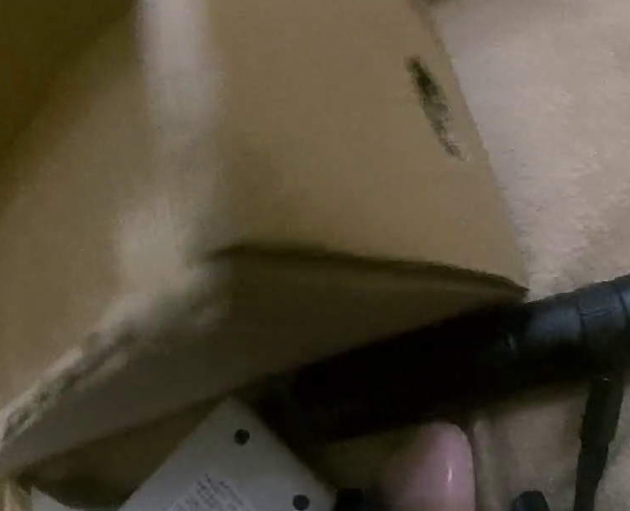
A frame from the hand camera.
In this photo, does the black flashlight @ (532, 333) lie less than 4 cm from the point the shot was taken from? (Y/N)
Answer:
N.
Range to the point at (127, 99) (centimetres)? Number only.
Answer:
18.9
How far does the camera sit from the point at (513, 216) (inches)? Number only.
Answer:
4.2
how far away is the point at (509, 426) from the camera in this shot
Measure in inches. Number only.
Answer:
3.7
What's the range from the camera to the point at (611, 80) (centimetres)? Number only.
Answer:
10.3
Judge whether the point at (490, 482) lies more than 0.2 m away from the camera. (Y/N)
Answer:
N.
